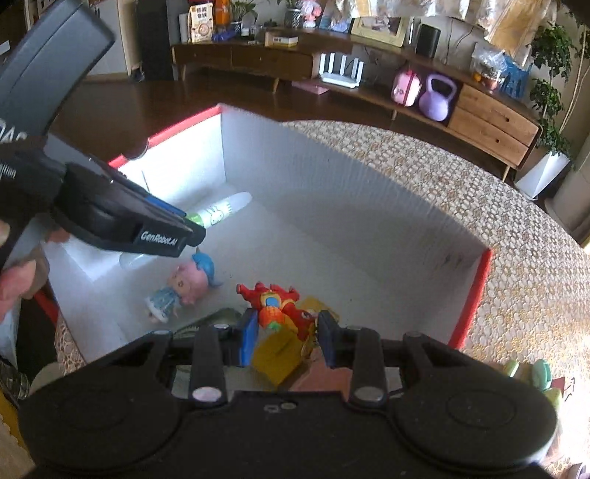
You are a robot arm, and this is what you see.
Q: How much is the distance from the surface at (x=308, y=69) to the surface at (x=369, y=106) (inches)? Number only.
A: 19.1
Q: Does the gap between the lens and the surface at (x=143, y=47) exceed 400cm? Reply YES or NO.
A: NO.
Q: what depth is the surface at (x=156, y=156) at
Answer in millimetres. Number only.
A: 222
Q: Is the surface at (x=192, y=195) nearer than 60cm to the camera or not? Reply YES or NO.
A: YES.
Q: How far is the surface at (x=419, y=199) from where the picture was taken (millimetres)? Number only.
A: 178
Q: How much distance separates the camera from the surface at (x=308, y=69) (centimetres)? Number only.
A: 137.5
